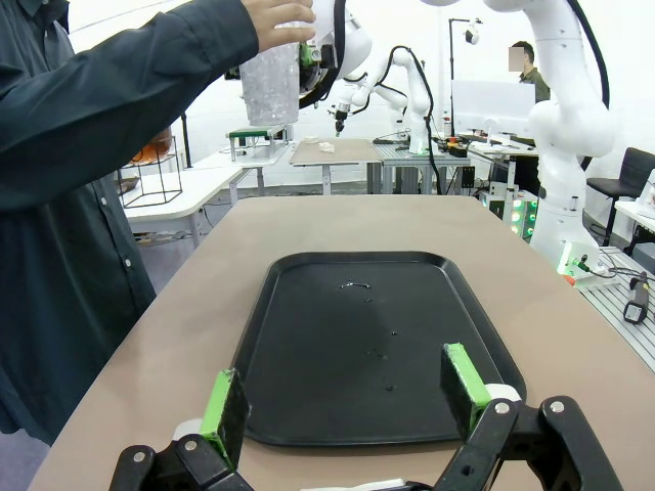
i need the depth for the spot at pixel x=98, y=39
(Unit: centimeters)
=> The camera is 331.9 centimeters from the spot at pixel x=98, y=39.
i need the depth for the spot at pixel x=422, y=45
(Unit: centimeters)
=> The camera is 311.4 centimeters from the spot at pixel x=422, y=45.
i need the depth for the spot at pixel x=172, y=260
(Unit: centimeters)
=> The camera is 270.1 centimeters from the spot at pixel x=172, y=260.
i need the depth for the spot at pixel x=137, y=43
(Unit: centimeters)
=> The camera is 26.5 centimeters from the spot at pixel x=137, y=43.
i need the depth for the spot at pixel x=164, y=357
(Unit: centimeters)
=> The camera is 35.7 centimeters from the spot at pixel x=164, y=357.
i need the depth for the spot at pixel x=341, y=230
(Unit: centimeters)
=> The camera is 67.5 centimeters from the spot at pixel x=341, y=230.
